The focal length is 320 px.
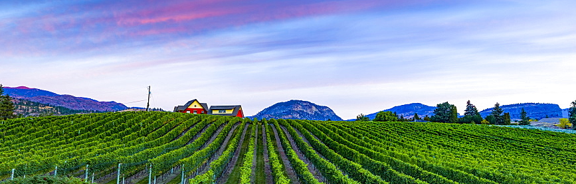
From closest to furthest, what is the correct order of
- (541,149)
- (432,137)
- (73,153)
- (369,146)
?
(73,153), (369,146), (541,149), (432,137)

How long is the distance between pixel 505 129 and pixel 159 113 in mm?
71490

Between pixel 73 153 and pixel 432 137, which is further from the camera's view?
pixel 432 137

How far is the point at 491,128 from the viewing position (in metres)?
71.9

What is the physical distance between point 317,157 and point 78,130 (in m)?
35.7

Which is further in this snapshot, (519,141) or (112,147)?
(519,141)

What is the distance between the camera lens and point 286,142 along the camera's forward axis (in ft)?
133

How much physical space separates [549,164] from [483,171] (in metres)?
17.4

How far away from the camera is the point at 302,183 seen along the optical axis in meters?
24.3

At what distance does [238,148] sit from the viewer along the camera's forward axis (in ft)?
144

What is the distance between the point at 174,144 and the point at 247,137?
1710 cm

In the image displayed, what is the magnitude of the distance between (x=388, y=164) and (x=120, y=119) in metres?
41.3

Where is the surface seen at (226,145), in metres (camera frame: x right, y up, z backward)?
(-8.59, -7.46, -44.49)

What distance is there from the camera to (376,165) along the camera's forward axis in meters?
25.4

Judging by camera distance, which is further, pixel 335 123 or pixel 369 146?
pixel 335 123

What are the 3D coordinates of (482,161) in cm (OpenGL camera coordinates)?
(1832, -651, -3109)

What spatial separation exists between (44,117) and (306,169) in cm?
5574

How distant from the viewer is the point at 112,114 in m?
55.4

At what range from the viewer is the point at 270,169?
101ft

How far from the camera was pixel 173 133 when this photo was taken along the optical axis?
1760 inches

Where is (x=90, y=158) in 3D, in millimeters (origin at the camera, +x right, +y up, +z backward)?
(-15947, -5351, -25505)

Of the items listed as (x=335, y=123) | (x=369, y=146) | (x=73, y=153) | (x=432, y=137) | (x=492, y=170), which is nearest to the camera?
(x=492, y=170)

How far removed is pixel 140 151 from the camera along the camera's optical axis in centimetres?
3279
